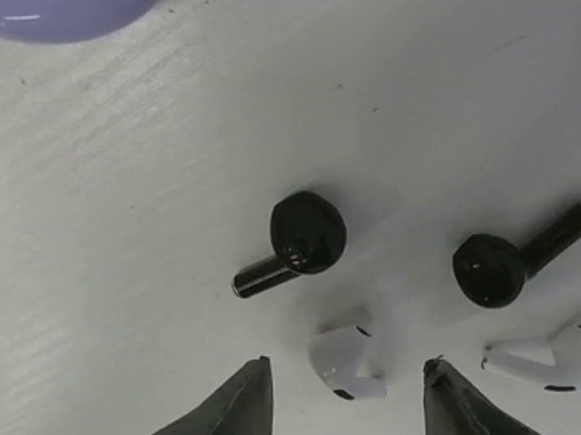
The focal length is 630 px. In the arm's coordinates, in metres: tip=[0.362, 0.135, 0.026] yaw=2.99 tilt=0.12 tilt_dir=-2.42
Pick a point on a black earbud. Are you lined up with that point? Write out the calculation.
Black earbud: pixel (308, 227)
Spot straight below the gripper: (347, 357)
Gap right in the picture ≈ -0.008 m
Gap up in the picture ≈ 0.040 m
Picture right, in the arm's axes = (cos(yaw), sin(yaw)) = (cos(2.99), sin(2.99)) = (-0.989, 0.151)
Picture up, in the arm's axes = (-sin(yaw), cos(yaw)) = (-0.151, -0.989)
Move = gap right * picture right + gap up * picture up = -0.008 * (-0.989, 0.151) + 0.040 * (-0.151, -0.989) = (0.002, -0.041) m
Target = tip + move = (0.362, 0.135) + (0.002, -0.041) = (0.364, 0.094) m
Distance to move = sqrt(0.002^2 + (-0.041)^2) = 0.041 m
Lined up (within 0.02 m)? 0.041 >= 0.02, so no
